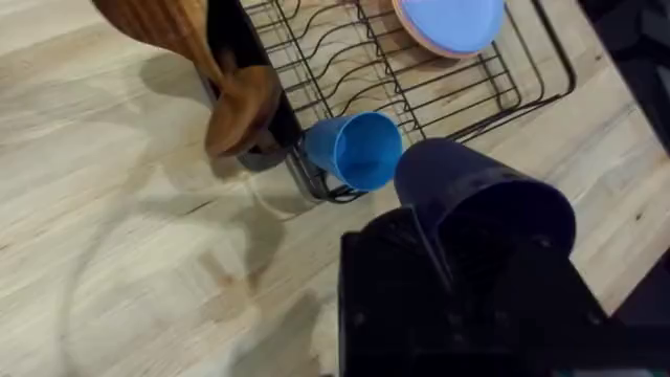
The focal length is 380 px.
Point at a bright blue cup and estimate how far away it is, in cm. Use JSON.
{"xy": [354, 141], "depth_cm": 42.6}
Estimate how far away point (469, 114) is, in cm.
55.6
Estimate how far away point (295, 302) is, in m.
0.429
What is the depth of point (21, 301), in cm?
35.0
